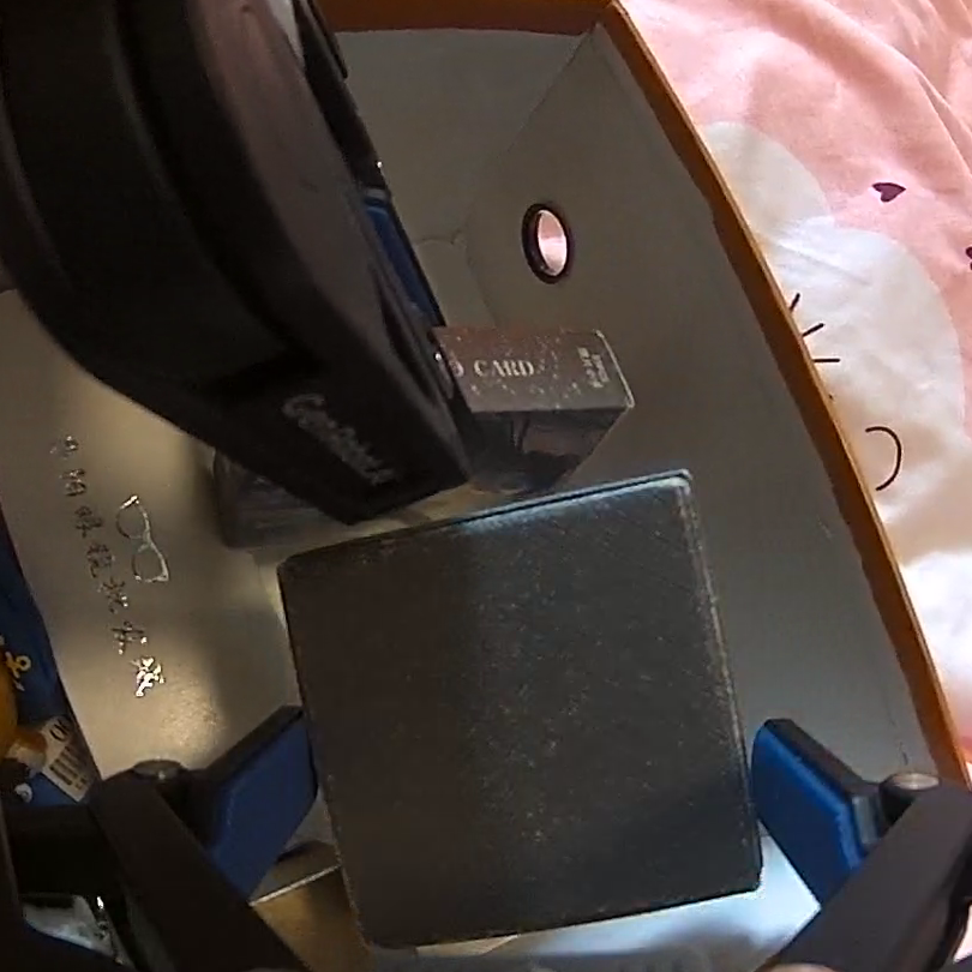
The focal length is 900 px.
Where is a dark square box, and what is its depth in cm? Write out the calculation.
Position in the image: (520, 683)
Edges: (314, 766), (730, 676)
Apparent span = sqrt((730 - 314)**2 + (766 - 676)**2) = 426 px
True span ~ 6.1 cm
Distance = focal length * true span / apparent span = 900 * 6.1 / 426 = 12.9 cm
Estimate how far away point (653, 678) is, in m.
0.126
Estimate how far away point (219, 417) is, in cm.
7.5
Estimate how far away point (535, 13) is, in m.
0.187
